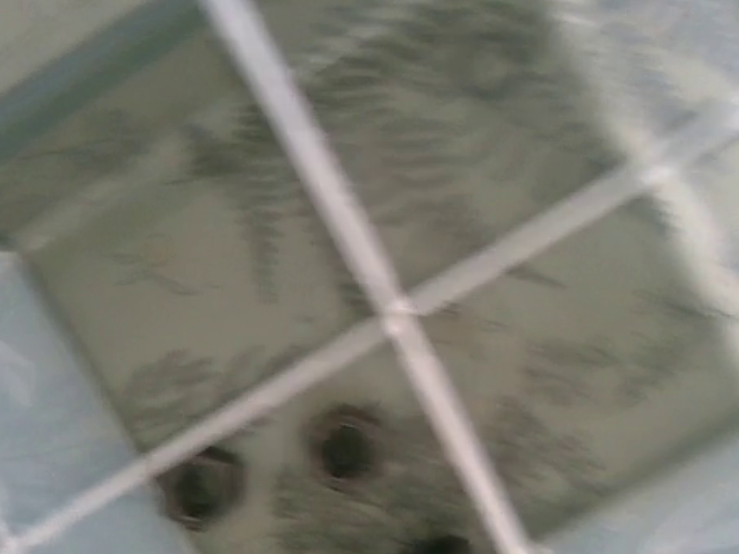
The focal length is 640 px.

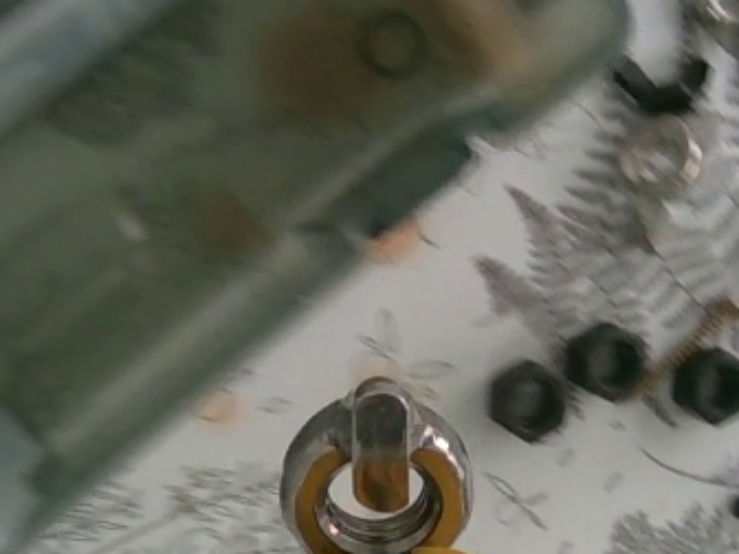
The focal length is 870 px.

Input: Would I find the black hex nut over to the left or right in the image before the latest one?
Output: left
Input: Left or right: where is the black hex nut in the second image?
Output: right
